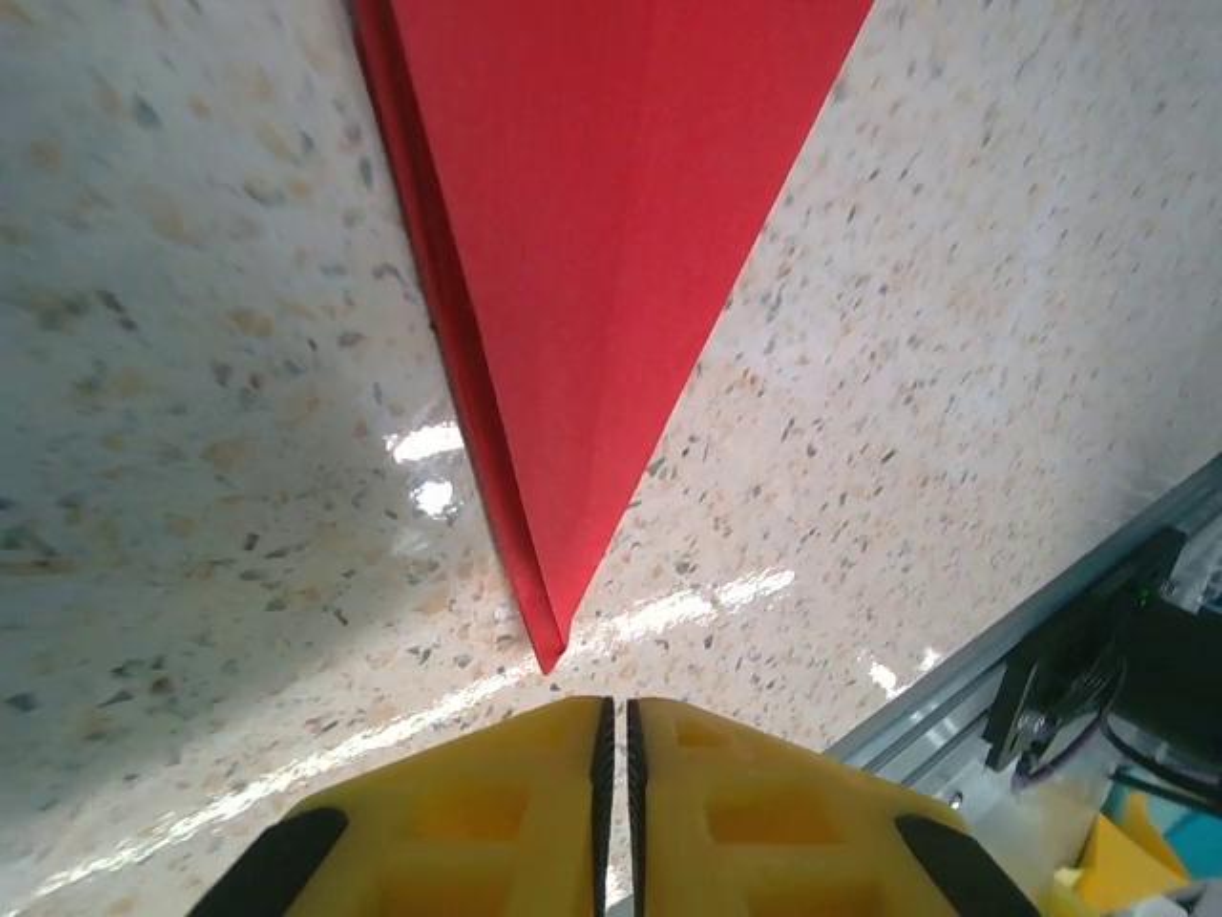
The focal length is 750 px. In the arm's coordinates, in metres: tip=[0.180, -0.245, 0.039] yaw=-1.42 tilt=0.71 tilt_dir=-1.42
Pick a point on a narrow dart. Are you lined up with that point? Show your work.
Narrow dart: at (613, 228)
Going straight down, the gripper lands at: (486, 606)
Error right in the image ≈ 0.024 m
Error up in the image ≈ 0.054 m
Image right, in the arm's axes = (cos(yaw), sin(yaw)) = (cos(-1.42), sin(-1.42)) = (0.150, -0.989)
Image up, in the arm's axes = (-sin(yaw), cos(yaw)) = (0.989, 0.150)
Move = error right × image right + error up × image up = 0.024 × (0.150, -0.989) + 0.054 × (0.989, 0.150) = (0.057, -0.016) m
Target = tip + move = (0.180, -0.245) + (0.057, -0.016) = (0.237, -0.261) m
Length of the move = √(0.057² + (-0.016)²) = 0.059 m
Lined up (within 0.02 m)? 0.059 ≥ 0.02, so no
